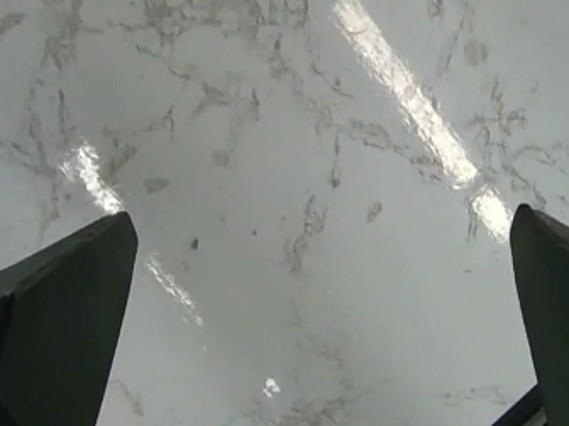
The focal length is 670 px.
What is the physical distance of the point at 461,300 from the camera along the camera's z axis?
34.5cm

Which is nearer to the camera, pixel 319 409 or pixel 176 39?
pixel 176 39

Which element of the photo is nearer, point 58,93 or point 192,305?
point 58,93

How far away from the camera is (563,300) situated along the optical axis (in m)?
0.117

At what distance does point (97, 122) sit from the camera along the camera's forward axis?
11.53 inches

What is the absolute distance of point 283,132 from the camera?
1.013 feet

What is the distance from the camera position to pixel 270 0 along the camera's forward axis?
0.294m

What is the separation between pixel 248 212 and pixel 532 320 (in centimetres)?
19.2

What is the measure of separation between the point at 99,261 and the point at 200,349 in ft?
0.663

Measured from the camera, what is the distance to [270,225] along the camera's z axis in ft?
1.042

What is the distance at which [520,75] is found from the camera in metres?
0.324

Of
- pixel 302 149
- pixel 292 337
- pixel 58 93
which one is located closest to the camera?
pixel 58 93

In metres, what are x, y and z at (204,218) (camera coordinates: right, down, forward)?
(-0.037, 0.002, 0.311)

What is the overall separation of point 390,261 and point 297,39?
4.66 inches

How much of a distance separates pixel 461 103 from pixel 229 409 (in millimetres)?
188

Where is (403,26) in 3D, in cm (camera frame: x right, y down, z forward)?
(5.7, -8.9, 30.7)

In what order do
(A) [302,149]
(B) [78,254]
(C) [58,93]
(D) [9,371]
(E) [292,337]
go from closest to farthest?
(D) [9,371] → (B) [78,254] → (C) [58,93] → (A) [302,149] → (E) [292,337]

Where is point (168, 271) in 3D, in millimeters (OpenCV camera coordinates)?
(-53, 26, 314)

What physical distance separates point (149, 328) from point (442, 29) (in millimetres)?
198

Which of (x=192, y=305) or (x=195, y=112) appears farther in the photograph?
(x=192, y=305)

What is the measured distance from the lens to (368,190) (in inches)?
12.69

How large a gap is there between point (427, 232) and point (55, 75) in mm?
189

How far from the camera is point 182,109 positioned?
29.8 cm
